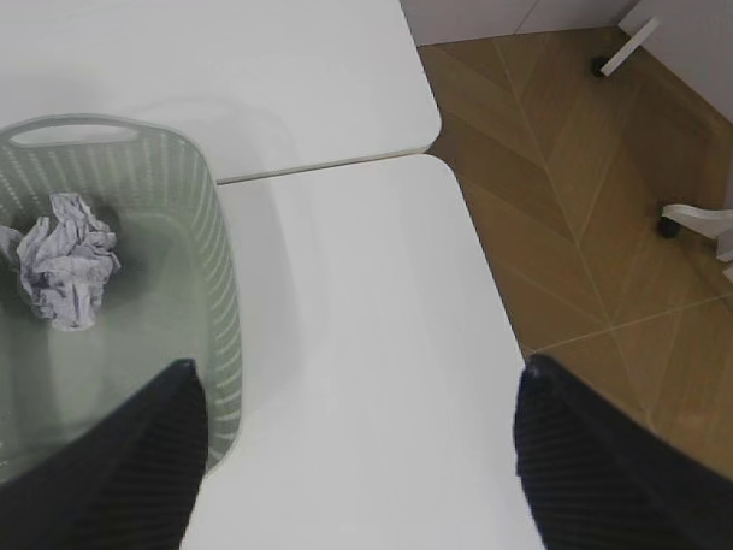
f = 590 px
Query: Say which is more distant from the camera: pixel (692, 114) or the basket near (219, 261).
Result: pixel (692, 114)
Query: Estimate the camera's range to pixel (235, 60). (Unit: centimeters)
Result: 48.5
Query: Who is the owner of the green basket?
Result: The photo does not show who owns the green basket.
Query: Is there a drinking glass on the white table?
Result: No, there is not.
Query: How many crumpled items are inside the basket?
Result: There is one crumpled item visible inside the basket.
